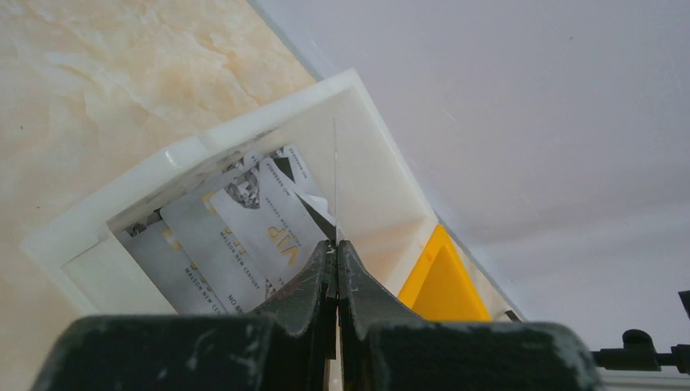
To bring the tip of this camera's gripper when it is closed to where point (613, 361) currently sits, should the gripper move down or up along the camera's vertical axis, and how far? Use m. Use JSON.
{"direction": "down", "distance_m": 0.130}

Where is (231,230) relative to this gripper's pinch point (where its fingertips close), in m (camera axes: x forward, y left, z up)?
(0.050, 0.060, 0.002)

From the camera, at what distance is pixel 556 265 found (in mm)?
469

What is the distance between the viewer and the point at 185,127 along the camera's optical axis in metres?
0.21

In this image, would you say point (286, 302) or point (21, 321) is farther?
point (21, 321)

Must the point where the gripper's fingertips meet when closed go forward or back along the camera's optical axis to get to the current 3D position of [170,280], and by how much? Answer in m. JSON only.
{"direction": "forward", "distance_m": 0.023}

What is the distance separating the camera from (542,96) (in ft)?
1.00

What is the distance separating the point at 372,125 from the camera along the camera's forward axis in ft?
0.74

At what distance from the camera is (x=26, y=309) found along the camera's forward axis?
14.0 centimetres

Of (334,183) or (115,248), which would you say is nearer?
(115,248)

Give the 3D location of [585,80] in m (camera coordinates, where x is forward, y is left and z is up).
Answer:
(0.284, -0.196, 0.096)

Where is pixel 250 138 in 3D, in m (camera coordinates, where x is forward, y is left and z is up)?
(0.154, 0.042, 0.026)

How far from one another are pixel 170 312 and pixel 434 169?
322mm

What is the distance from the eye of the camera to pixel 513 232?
17.60 inches

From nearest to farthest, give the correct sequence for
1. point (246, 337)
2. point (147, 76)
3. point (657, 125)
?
point (246, 337)
point (147, 76)
point (657, 125)

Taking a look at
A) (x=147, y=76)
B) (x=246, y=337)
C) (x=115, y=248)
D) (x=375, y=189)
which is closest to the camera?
(x=246, y=337)

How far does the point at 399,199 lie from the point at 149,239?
15.3 cm

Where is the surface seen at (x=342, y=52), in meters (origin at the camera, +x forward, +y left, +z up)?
(0.328, 0.003, 0.136)

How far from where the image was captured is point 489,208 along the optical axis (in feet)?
1.40

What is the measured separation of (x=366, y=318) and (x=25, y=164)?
171mm

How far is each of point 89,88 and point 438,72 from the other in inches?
10.32

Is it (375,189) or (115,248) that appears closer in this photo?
(115,248)

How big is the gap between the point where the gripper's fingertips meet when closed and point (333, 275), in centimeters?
4.7

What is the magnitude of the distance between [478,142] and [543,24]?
0.402ft

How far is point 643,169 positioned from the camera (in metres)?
0.33

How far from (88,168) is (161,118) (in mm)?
50

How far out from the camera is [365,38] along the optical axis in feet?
1.02
